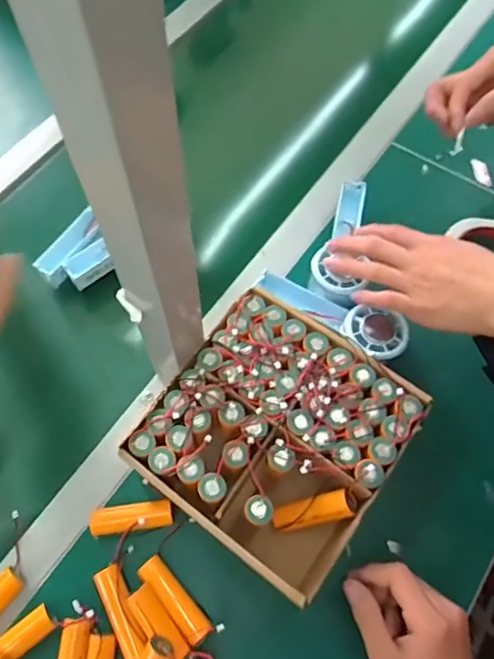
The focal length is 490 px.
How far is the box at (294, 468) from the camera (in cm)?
43.0
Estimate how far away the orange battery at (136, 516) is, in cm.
43.3
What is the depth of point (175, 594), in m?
0.394
